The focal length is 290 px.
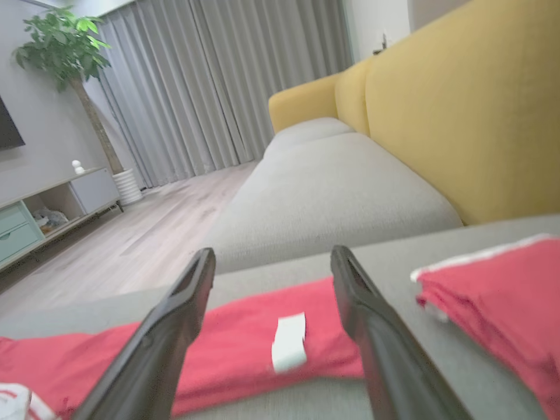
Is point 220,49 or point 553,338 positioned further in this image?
point 220,49

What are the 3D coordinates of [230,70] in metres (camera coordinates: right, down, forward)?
(-0.573, -1.614, 3.424)

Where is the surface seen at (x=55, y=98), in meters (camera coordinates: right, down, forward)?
(-2.265, -1.133, 2.847)

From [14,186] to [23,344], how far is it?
2687mm

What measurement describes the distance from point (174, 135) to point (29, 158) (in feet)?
5.338

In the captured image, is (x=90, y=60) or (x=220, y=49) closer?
(x=90, y=60)

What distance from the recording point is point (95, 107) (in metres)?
3.255

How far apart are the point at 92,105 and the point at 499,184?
3.591 m

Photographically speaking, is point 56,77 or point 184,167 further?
point 184,167

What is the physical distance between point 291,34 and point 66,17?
222.5 cm

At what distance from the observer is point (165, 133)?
12.185 ft

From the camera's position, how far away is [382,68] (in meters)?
1.113

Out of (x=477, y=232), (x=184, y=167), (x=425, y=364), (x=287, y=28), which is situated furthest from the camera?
(x=184, y=167)

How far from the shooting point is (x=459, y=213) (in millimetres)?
612

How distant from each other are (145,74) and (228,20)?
3.840 feet

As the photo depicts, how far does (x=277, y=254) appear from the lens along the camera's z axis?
56.6cm

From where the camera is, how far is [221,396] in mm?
208

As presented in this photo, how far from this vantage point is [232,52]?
11.024 feet

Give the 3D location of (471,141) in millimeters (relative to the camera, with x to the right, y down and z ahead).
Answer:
(353, -126, 547)

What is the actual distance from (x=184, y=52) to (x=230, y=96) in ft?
2.285

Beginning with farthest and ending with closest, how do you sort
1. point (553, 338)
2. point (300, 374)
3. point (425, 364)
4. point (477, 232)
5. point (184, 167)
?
point (184, 167), point (477, 232), point (300, 374), point (553, 338), point (425, 364)

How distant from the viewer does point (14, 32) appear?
2538 mm

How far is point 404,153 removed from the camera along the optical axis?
0.944 m
